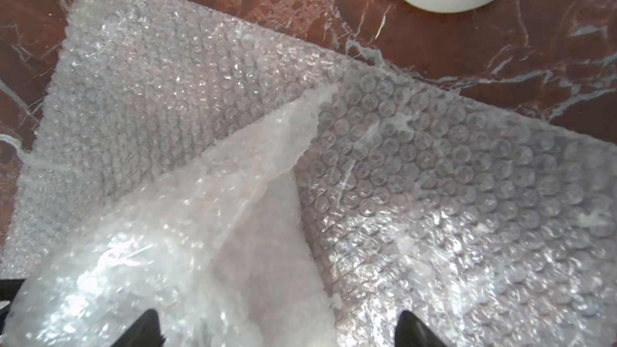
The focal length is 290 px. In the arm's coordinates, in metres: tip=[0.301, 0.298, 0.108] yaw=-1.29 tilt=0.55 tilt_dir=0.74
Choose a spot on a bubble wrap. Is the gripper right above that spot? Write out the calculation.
Bubble wrap: pixel (479, 218)
Where the gripper would land: (316, 244)
Gap right in the picture ≈ 0.093 m
Gap up in the picture ≈ 0.020 m
Picture right, in the arm's axes = (cos(yaw), sin(yaw)) = (cos(-1.29), sin(-1.29)) = (0.277, -0.961)
Picture up, in the arm's axes = (-sin(yaw), cos(yaw)) = (0.961, 0.277)
Move = gap right · picture right + gap up · picture up = 0.093 · (0.277, -0.961) + 0.020 · (0.961, 0.277) = (0.045, -0.084) m
Target = tip + move = (0.301, 0.298) + (0.045, -0.084) = (0.346, 0.214) m
Distance to move = √(0.045² + (-0.084)²) = 0.095 m
Lined up (within 0.02 m)? 0.095 ≥ 0.02, so no
